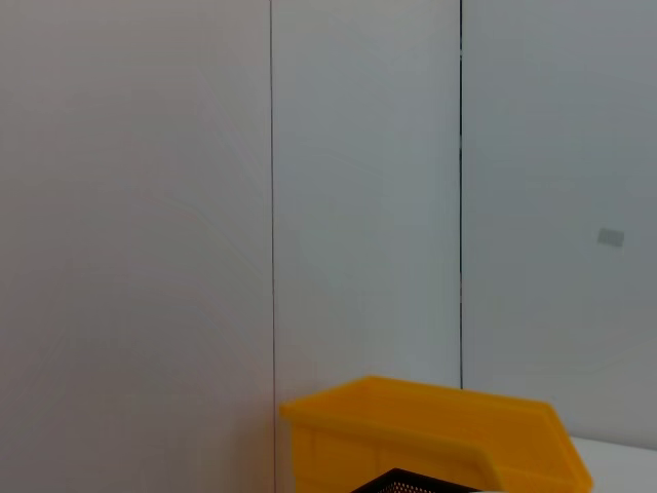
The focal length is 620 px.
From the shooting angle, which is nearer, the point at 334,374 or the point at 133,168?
the point at 133,168

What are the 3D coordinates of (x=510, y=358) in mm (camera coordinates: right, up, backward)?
(264, -154, -879)

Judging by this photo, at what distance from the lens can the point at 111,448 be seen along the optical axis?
0.449 metres

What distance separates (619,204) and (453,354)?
0.981ft

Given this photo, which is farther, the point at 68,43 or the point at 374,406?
the point at 374,406

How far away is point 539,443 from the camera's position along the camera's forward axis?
52.4 cm

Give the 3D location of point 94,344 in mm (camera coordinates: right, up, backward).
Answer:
(-157, -67, -437)

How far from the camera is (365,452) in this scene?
0.480m

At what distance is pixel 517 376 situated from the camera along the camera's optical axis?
2.869ft

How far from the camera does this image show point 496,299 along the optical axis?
88.7 cm

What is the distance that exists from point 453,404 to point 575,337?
1.107 feet

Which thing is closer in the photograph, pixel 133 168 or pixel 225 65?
pixel 133 168

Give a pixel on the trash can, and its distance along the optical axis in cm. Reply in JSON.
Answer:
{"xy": [431, 437], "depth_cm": 44.4}

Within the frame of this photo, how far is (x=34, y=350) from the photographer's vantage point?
15.87 inches

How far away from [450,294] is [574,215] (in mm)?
196

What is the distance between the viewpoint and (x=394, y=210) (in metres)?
0.764

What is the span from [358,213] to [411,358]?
22.2cm

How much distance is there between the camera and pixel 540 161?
0.848 meters
